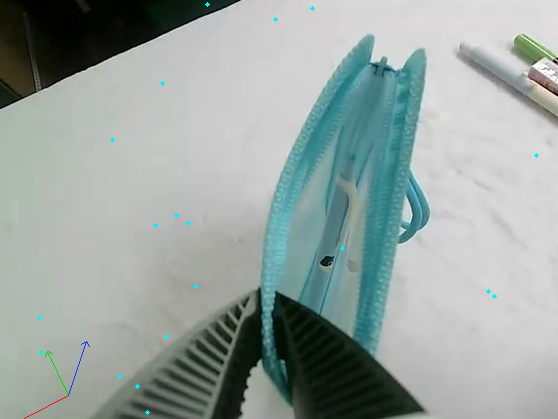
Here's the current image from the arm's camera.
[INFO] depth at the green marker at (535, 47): 12 inches.
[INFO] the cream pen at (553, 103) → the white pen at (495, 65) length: 2 inches.
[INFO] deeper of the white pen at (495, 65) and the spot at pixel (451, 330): The white pen at (495, 65).
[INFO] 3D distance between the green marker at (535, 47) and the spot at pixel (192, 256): 12 inches.
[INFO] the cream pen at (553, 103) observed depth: 12 inches.
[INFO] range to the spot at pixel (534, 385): 10 inches.
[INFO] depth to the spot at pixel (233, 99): 14 inches.
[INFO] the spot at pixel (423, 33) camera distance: 13 inches.
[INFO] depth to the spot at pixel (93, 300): 12 inches.
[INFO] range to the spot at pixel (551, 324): 10 inches.
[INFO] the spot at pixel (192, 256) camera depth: 12 inches.
